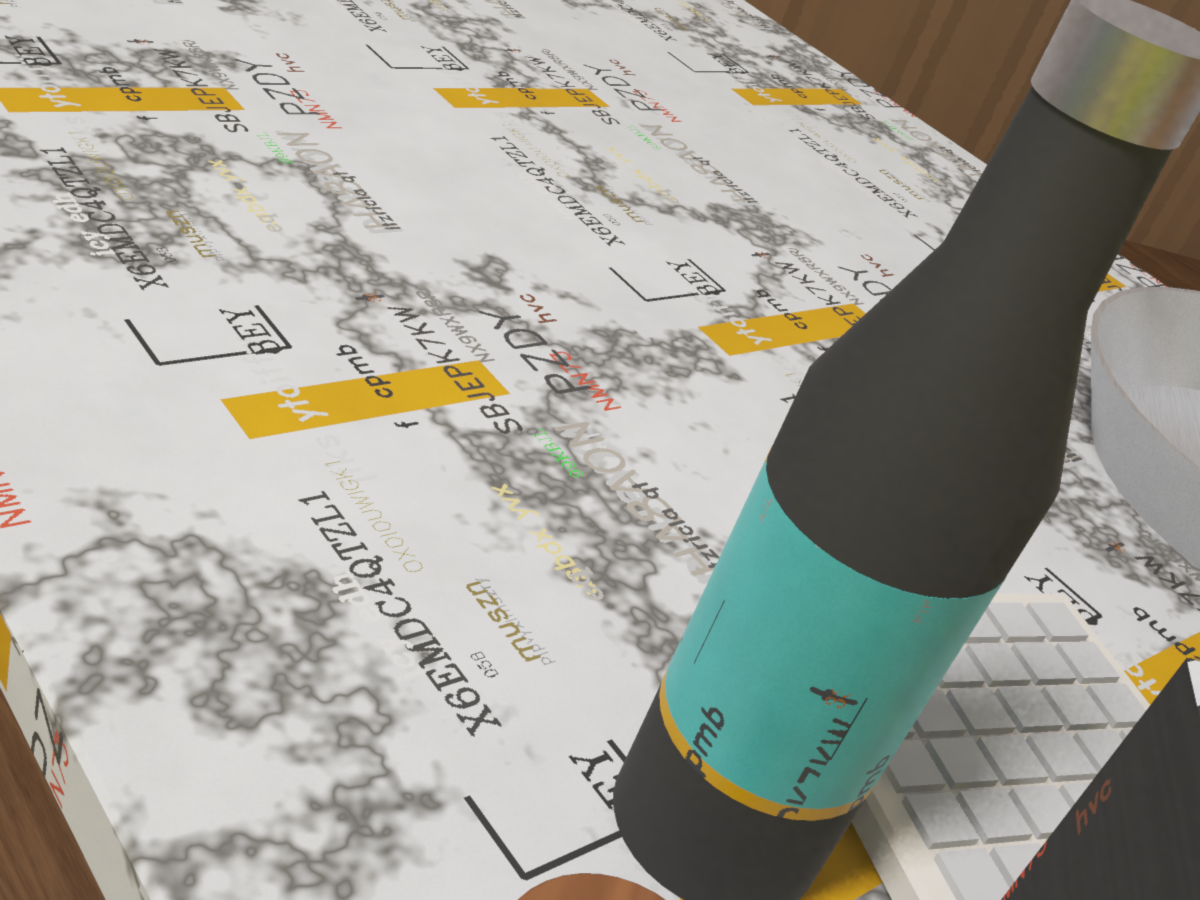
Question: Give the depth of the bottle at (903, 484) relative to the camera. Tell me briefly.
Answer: Roughly 28 cm.

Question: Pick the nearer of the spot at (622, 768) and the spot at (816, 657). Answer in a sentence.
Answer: The spot at (816, 657) is closer.

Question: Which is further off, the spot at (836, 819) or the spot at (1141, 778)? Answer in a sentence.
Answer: It's the spot at (836, 819).

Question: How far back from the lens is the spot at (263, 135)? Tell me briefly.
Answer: Close to 62 cm.

